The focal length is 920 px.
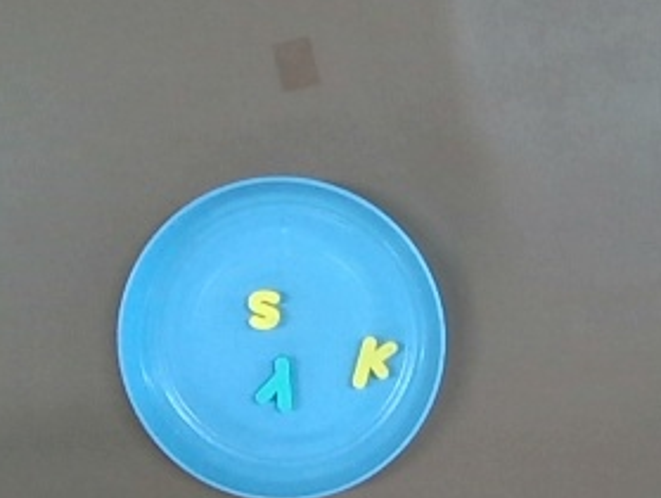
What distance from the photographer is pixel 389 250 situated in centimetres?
56.4

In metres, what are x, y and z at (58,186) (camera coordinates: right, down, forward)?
(-0.168, -0.038, 0.581)

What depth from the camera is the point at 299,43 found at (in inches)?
22.53

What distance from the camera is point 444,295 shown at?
1.885 feet

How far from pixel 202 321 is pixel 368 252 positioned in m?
0.112

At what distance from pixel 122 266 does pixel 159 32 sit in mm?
146

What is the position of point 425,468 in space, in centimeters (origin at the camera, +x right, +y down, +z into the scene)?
(6.1, 14.0, 57.9)

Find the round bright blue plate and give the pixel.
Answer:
(185, 409)

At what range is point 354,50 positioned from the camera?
1.873ft

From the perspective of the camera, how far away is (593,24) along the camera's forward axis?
56.5 centimetres

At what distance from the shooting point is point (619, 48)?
56.5 cm

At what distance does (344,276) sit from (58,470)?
0.727ft

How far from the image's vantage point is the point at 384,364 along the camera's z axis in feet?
1.870

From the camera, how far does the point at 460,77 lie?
569 millimetres

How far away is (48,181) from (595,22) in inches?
13.85
